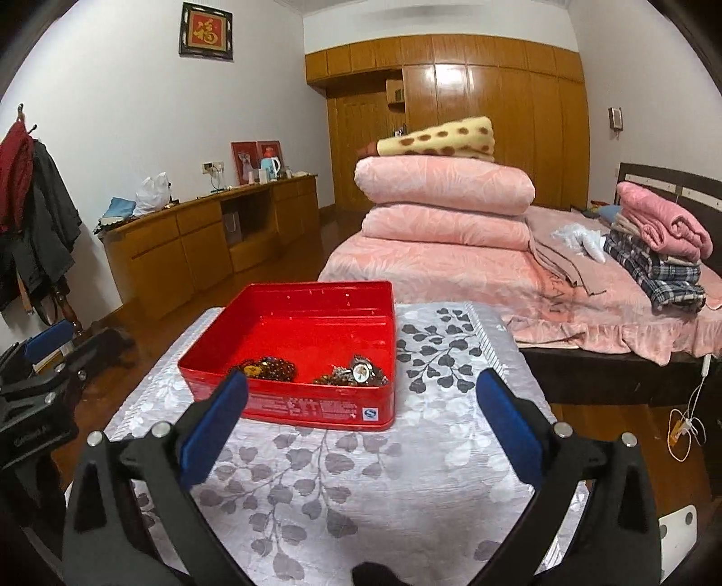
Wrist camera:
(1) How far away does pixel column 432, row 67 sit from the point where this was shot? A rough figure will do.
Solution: 94 inches
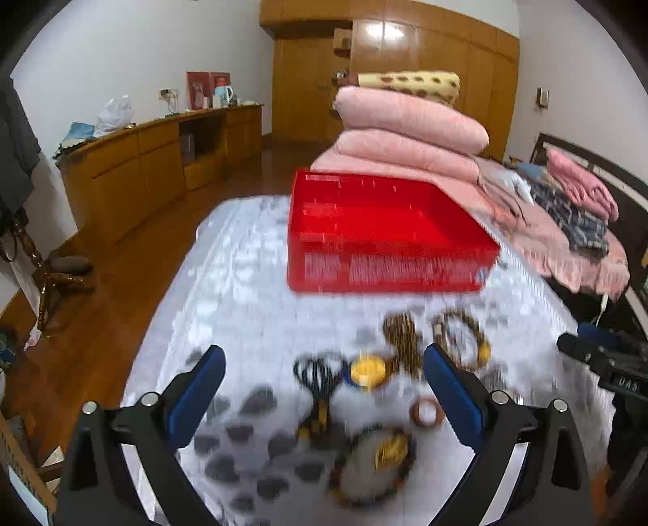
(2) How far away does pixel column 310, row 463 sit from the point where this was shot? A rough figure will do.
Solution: 5 inches
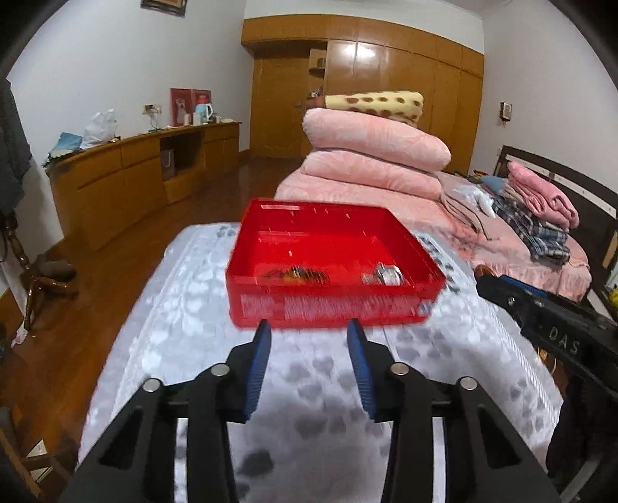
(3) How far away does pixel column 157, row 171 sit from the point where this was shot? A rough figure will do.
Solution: 55 inches
